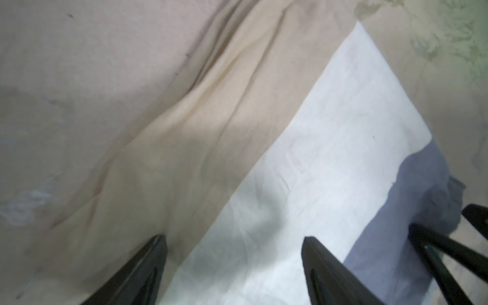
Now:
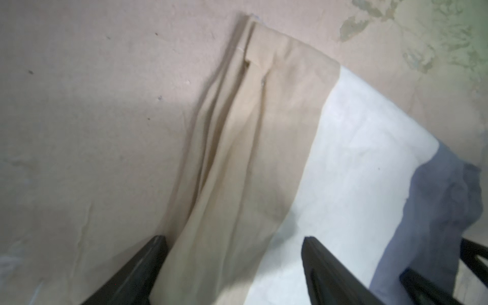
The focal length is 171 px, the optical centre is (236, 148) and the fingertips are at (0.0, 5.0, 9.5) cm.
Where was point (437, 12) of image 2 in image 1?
[443, 4]
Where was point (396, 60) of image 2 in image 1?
[404, 45]
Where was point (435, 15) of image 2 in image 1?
[441, 7]
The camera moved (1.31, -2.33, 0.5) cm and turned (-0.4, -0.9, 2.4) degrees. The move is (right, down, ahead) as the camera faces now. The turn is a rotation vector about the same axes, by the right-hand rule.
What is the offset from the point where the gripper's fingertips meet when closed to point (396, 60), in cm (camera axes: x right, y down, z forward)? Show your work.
Match in image 1: (404, 45)
Lens distortion: small
With the camera's turn undone = (404, 45) rotated by (0.4, 0.9, -2.4) degrees = (406, 35)
Disparity in y = 35 - 60 = -25 px
Pixels from centre = 35 - 148 = -113 px
Depth = (focal length * move down - pixels from centre * move ahead) / disparity = (171 * (-2.33) - (-113) * 0.5) / (-25) = (-398.43 - (-56.5)) / (-25) = -341.93 / (-25) = 13.7 cm
Right of the camera ≈ 12.9 cm
Down from the camera ≈ -6.6 cm
From the fingertips = (right, down, depth) - fingertips = (12.9, -6.6, 13.7) - (0.0, 5.0, 9.5) = (12.9, -11.6, 4.2) cm
Is that point where the fingertips would close? no
